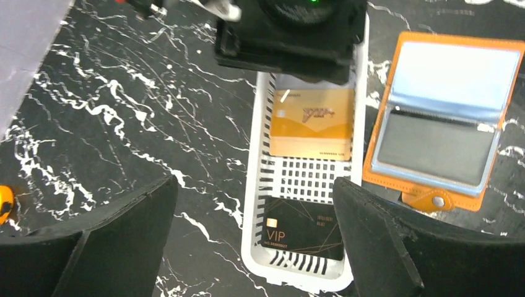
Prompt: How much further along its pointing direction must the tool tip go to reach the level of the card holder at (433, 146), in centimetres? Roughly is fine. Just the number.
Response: 8

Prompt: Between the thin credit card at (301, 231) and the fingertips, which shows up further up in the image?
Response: the fingertips

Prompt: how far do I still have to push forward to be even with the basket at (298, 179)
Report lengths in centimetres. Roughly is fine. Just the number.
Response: 8

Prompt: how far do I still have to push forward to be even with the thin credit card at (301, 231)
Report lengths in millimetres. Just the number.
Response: 31

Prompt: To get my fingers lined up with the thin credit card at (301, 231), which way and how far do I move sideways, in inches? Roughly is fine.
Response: 2 right

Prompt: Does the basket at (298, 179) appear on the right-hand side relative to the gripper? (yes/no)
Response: yes

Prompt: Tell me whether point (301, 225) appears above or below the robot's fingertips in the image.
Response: below

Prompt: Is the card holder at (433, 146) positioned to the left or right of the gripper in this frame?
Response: right

